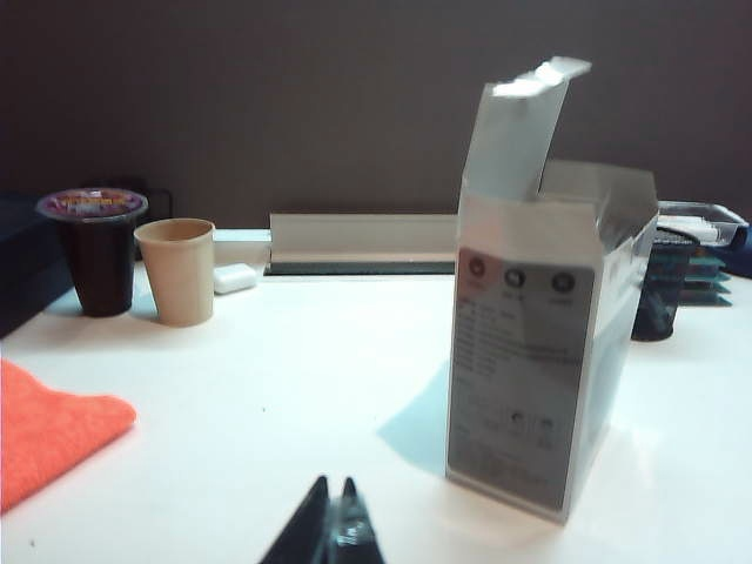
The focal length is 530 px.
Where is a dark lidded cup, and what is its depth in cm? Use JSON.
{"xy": [93, 248], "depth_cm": 50.5}
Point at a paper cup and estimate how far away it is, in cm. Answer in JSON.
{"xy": [175, 270], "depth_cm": 50.7}
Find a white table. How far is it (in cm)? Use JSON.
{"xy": [328, 375], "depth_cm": 46.1}
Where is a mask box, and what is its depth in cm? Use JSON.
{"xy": [552, 340], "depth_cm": 28.0}
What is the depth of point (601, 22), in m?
0.687
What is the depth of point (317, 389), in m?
0.441
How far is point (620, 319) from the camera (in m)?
0.324
